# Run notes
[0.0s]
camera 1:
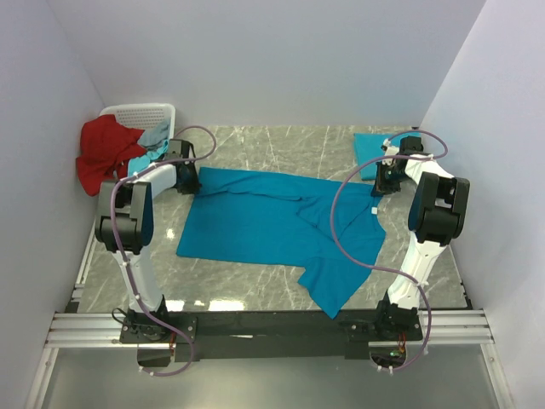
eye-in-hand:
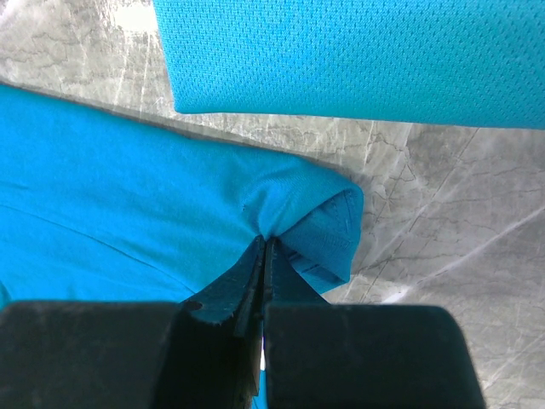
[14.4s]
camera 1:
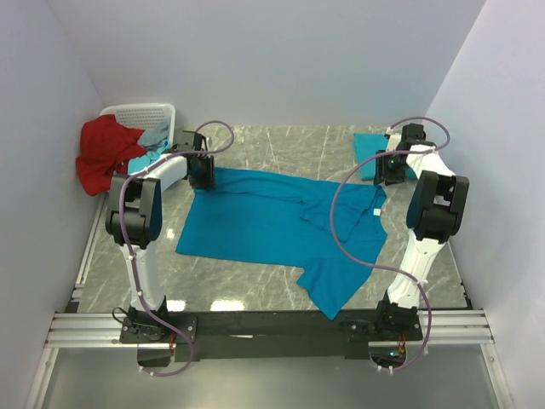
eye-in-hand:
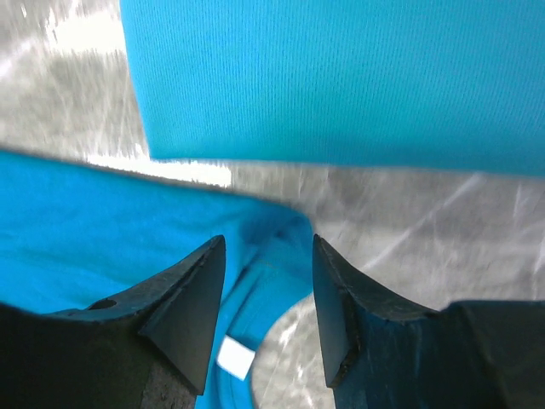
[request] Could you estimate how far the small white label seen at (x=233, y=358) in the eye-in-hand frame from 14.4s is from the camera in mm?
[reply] around 214 mm
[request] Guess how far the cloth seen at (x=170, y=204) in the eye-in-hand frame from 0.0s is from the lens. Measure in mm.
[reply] around 156 mm
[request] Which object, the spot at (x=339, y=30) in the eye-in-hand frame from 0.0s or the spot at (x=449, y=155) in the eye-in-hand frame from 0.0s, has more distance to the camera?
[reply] the spot at (x=449, y=155) in the eye-in-hand frame from 0.0s
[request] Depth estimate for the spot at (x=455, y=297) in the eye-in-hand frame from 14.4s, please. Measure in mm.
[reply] around 176 mm
